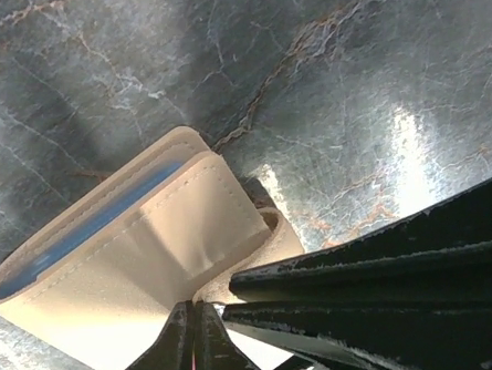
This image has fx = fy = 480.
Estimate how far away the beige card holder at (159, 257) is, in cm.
14.5
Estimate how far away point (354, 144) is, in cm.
15.2
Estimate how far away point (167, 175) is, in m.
0.13
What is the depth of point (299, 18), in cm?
12.0
